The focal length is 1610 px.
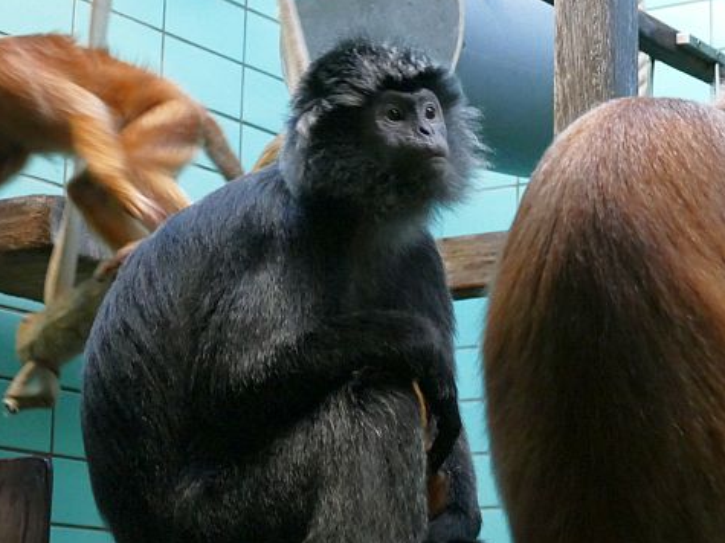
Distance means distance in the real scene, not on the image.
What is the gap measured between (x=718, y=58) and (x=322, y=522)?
3366mm

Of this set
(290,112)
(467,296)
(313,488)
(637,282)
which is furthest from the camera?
(467,296)

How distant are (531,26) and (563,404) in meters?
2.73

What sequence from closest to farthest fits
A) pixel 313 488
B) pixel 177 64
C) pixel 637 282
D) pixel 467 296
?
pixel 637 282, pixel 313 488, pixel 467 296, pixel 177 64

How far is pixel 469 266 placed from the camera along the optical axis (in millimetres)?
4211

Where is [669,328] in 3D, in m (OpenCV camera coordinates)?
(0.32, 0.06, 1.67)

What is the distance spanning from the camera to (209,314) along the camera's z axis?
212 cm

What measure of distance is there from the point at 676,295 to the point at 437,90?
0.78 m

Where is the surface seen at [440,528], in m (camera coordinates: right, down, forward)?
(0.10, 0.35, 2.16)

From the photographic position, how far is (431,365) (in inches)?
80.3

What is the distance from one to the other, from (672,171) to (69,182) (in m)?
2.57

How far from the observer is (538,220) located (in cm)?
179

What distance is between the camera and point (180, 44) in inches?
216

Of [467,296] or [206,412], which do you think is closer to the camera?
[206,412]

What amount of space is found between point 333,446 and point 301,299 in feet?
0.72

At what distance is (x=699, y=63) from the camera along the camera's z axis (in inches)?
196

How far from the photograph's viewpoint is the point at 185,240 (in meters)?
2.21

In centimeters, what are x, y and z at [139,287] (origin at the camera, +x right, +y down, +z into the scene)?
(-30, 2, 219)

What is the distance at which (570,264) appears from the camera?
1.70 meters

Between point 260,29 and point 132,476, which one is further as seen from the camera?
point 260,29

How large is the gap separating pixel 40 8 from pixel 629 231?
3692 millimetres

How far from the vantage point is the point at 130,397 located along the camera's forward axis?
2.14 meters

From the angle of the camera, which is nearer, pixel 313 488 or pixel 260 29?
pixel 313 488
